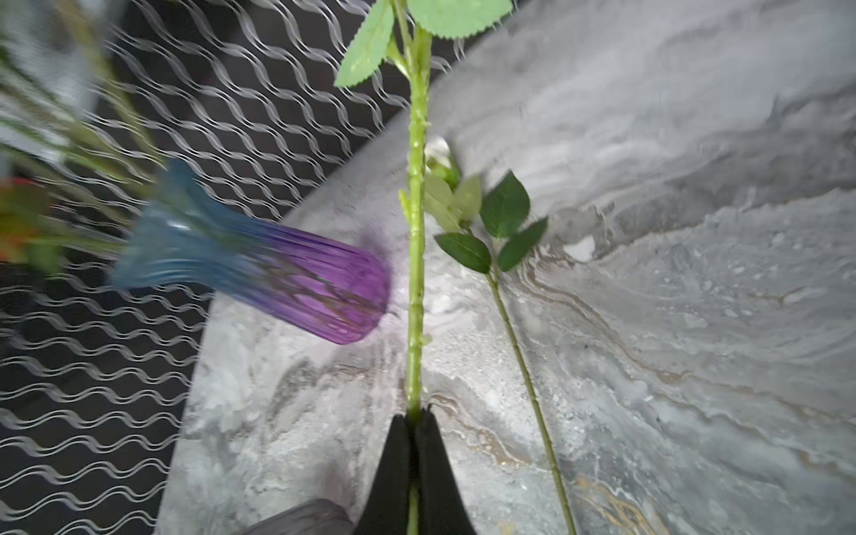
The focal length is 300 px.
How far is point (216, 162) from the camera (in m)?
0.58
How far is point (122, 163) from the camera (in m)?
0.57
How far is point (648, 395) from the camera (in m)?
0.18
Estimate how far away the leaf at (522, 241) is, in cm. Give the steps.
Actual span ≈ 5.6 cm
Edge pixels: (499, 266), (545, 218)
Apparent span = sqrt((545 - 499)^2 + (266 - 218)^2) = 66 px
Distance = focal length * actual span / apparent span = 300 * 5.6 / 66 = 25.5 cm
